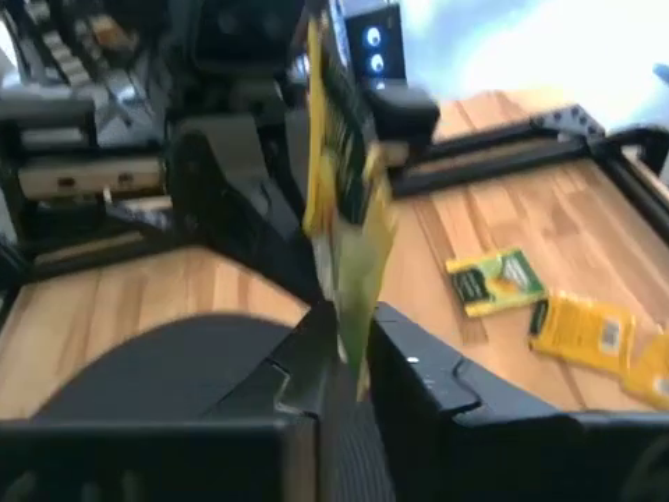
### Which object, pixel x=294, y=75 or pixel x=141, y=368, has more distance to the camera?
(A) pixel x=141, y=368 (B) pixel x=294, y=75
A

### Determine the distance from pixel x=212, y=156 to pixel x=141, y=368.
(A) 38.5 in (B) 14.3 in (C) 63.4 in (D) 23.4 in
B

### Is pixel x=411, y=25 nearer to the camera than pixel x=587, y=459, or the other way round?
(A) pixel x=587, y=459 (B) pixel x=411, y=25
A

